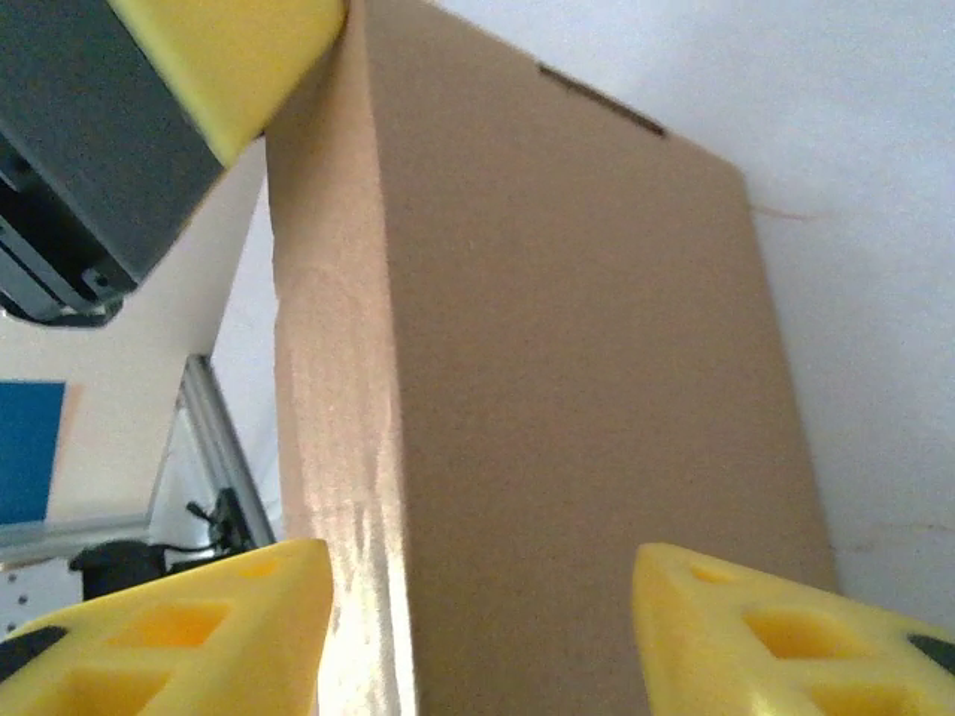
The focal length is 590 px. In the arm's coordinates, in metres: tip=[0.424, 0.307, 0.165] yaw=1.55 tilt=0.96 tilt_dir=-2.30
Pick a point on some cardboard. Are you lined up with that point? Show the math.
Cardboard: at (531, 372)
Spot straight below the gripper: (683, 520)
Error right in the picture ≈ -0.010 m
Error up in the picture ≈ 0.034 m
Picture right, in the arm's axes = (cos(yaw), sin(yaw)) = (cos(1.55), sin(1.55)) = (0.021, 1.000)
Picture up, in the arm's axes = (-sin(yaw), cos(yaw)) = (-1.000, 0.021)
Move = error right * picture right + error up * picture up = -0.010 * (0.021, 1.000) + 0.034 * (-1.000, 0.021) = (-0.034, -0.009) m
New position = tip + move = (0.424, 0.307) + (-0.034, -0.009) = (0.390, 0.298) m
Distance to move = sqrt((-0.034)^2 + (-0.009)^2) = 0.035 m
Lined up (within 0.02 m)? 0.035 >= 0.02, so no
